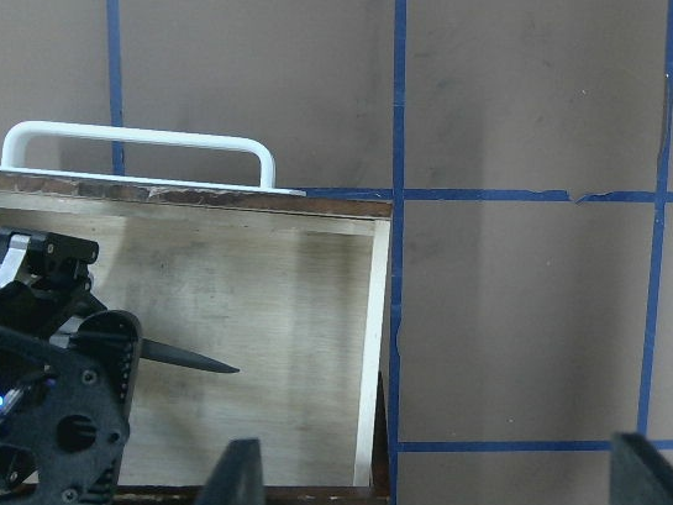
wrist camera vertical offset from the gripper axis to the handle
Roughly is fine. -> up 105 millimeters
Distance from the jaw tips to the handle along the approach axis? Roughly is fine. -> 203 millimeters
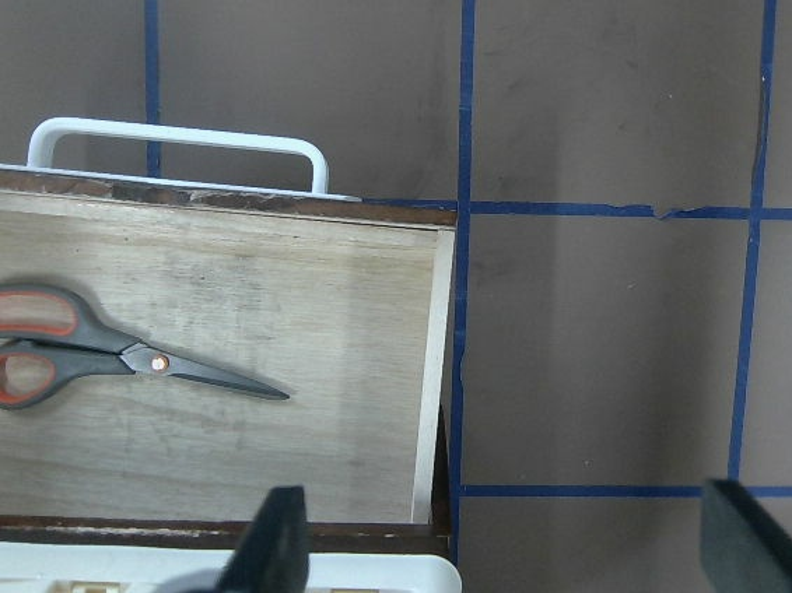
wrist camera vertical offset from the gripper axis to the handle at (35, 312)
Roughly is fine. -> up 4 millimeters
Distance from the jaw tips to the handle at (35, 312) along the approach axis? Roughly is fine. -> 230 millimeters
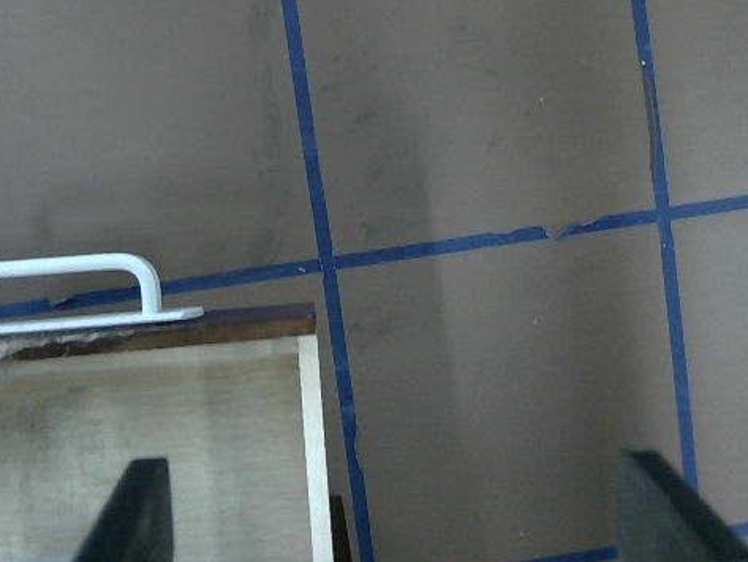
wrist camera vertical offset from the gripper axis to the handle
Roughly is fine. -> up 11 millimeters
Distance from the jaw tips to the handle along the approach axis? Roughly is fine. -> 195 millimeters
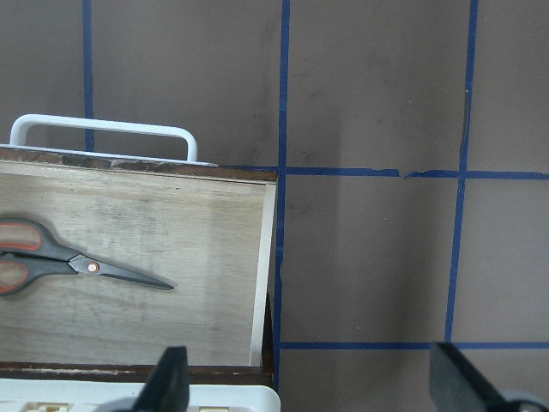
wrist camera vertical offset from the gripper axis to the handle at (23, 236)
Roughly is fine. -> up 8 millimeters
Distance from the jaw tips to the handle at (23, 236) along the approach axis? Roughly is fine. -> 225 millimeters
